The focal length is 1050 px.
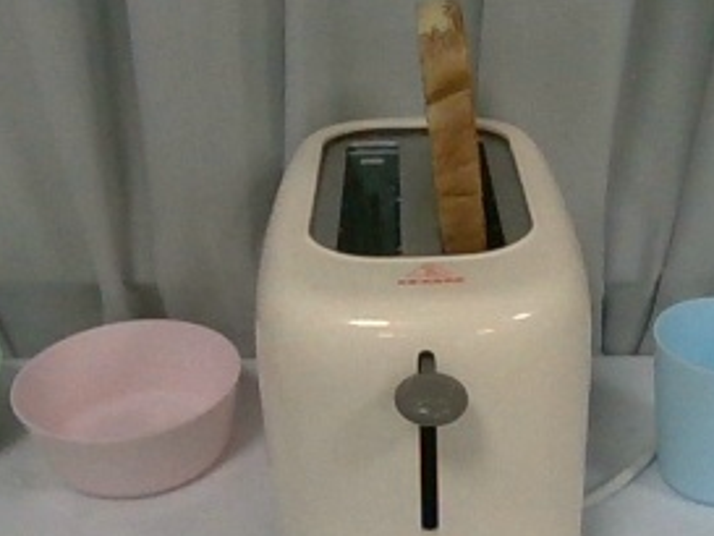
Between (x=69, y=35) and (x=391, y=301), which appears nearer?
(x=391, y=301)

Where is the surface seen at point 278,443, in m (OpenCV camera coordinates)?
(-0.029, 0.066, 0.388)

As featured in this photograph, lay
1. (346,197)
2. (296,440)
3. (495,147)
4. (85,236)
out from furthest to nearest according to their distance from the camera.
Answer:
(85,236) → (495,147) → (346,197) → (296,440)

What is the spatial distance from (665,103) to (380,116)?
144 mm

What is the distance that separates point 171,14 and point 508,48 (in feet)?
0.52

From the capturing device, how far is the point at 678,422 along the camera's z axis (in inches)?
18.93

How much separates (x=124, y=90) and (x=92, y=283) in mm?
122

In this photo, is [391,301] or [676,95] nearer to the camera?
[391,301]

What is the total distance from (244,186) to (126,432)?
0.484 ft

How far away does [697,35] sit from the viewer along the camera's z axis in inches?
20.19

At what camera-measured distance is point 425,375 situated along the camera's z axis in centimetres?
34.3

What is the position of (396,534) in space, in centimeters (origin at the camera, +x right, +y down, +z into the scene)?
(1.5, 9.9, 38.1)

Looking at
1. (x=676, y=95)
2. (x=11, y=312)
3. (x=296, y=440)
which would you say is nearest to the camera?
(x=296, y=440)

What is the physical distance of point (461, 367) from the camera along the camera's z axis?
13.90 inches

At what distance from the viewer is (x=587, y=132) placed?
51.5cm

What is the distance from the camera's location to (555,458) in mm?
378

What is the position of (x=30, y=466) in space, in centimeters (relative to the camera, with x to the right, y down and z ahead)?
(-17.0, 10.4, 54.1)

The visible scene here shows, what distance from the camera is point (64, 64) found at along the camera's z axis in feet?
1.66

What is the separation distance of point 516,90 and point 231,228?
0.546ft

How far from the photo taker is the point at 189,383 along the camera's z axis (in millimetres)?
580

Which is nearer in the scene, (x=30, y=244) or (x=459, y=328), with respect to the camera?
(x=459, y=328)

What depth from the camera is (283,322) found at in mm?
367

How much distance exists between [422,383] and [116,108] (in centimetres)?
26.8
